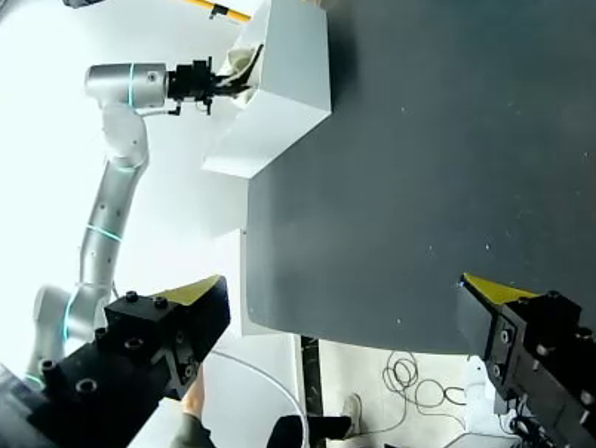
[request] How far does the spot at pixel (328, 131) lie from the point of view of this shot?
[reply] 0.522 metres.
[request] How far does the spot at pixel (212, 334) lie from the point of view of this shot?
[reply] 0.110 metres.
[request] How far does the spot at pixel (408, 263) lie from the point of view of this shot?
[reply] 0.349 metres.
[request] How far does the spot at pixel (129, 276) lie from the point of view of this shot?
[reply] 1.404 metres.
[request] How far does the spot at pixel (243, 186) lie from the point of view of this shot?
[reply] 1.738 metres.
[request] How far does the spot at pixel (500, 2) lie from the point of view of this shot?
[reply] 0.232 metres.
